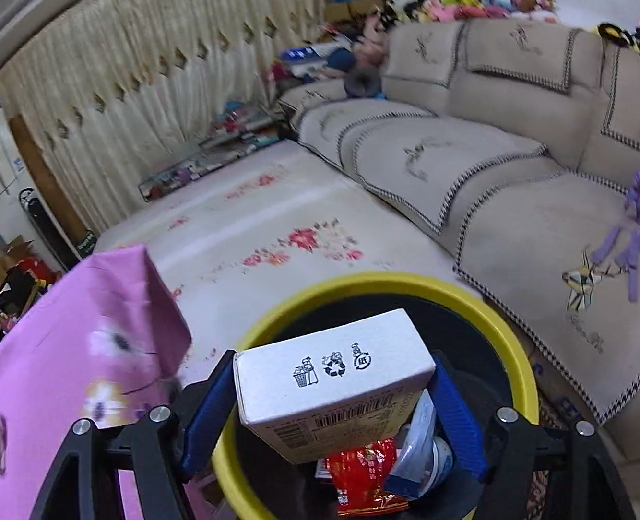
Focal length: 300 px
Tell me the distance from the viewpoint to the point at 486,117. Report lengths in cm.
103.1
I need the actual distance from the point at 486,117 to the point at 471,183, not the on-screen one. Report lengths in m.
0.620
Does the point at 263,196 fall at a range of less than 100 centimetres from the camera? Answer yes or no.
no
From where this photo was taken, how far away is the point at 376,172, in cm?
106.2
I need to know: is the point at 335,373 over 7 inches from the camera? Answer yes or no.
no
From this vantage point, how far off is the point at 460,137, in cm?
88.3
